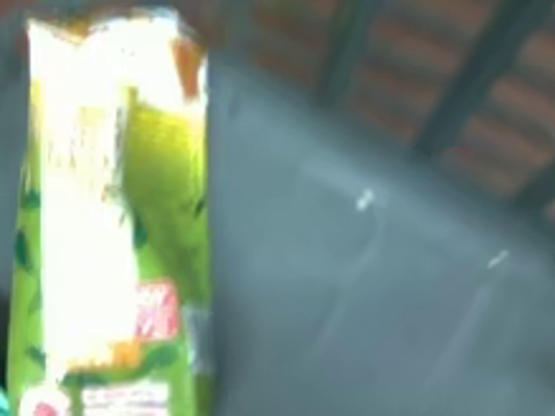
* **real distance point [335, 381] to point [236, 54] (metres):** 0.110
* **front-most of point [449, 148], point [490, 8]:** point [490, 8]
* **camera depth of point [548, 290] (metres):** 0.270
